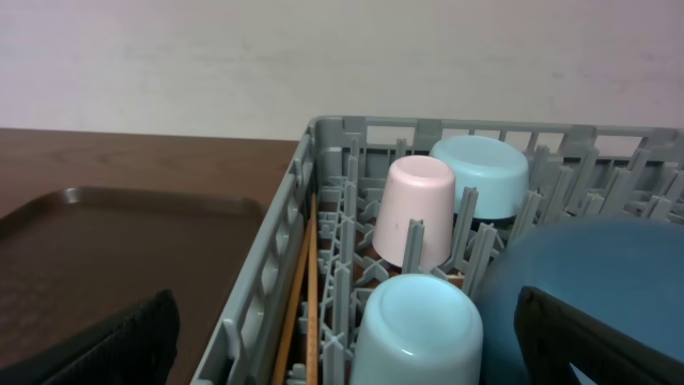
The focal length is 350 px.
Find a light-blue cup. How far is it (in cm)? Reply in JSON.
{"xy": [419, 342], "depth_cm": 15.4}
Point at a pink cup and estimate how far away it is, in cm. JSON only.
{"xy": [419, 193], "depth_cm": 28.4}
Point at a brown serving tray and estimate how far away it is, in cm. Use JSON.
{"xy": [103, 245], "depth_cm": 37.1}
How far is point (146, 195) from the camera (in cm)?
44.3
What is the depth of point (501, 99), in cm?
55.5
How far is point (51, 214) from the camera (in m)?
0.417
